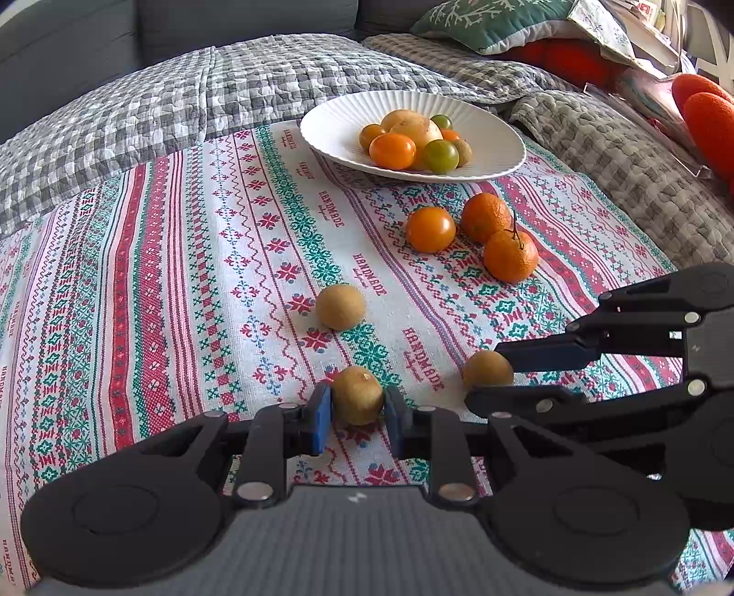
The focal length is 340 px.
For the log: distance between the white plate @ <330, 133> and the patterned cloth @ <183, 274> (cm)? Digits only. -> 19.1
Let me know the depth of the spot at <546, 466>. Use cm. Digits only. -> 6.1
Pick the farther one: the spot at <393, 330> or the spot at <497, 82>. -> spot at <497, 82>
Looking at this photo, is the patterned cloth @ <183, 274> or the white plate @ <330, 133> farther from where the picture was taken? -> white plate
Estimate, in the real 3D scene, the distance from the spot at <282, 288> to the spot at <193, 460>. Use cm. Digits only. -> 15.6
